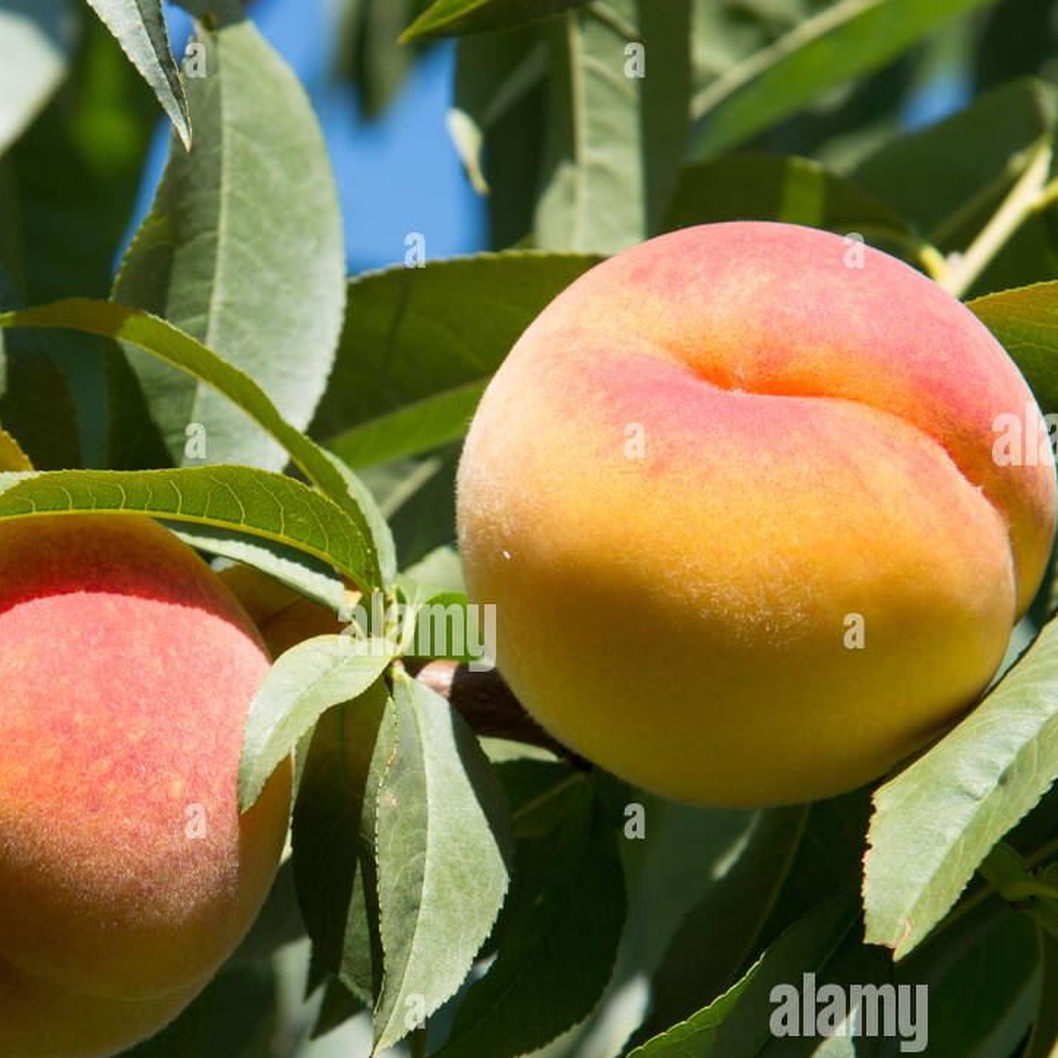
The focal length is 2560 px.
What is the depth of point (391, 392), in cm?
41.6
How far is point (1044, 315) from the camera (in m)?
0.351
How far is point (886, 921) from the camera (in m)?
0.293
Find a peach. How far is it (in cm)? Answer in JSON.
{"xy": [754, 514], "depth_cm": 30.6}
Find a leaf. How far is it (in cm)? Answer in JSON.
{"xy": [47, 495], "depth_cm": 31.4}
